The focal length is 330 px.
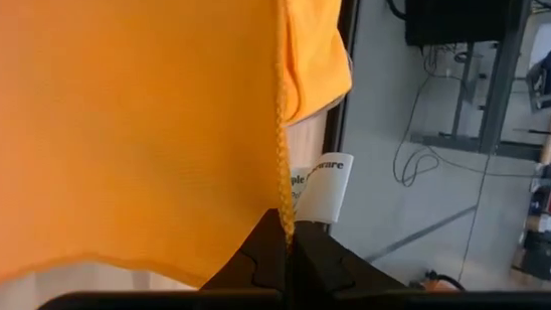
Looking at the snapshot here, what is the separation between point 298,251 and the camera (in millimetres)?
82

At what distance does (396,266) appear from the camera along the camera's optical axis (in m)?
2.761

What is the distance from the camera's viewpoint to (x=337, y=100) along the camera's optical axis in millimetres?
273

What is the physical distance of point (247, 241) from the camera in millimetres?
79

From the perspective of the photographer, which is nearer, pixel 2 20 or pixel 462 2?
pixel 2 20

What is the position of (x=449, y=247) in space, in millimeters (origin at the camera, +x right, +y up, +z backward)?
(1865, -988, -3553)

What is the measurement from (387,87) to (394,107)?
0.178 meters

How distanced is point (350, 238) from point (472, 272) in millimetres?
3138

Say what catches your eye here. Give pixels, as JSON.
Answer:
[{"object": "white label", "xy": [320, 182]}]

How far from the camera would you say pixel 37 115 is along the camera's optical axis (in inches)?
8.45

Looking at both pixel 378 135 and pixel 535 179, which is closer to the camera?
pixel 378 135

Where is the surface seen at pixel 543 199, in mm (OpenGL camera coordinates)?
(3660, -616, -4616)

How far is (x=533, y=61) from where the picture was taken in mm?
3139

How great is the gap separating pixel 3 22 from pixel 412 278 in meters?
3.389

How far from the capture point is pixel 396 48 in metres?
2.145

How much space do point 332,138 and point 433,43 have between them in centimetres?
185.3

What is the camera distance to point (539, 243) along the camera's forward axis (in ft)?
15.954

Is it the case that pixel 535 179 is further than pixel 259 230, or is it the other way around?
pixel 535 179
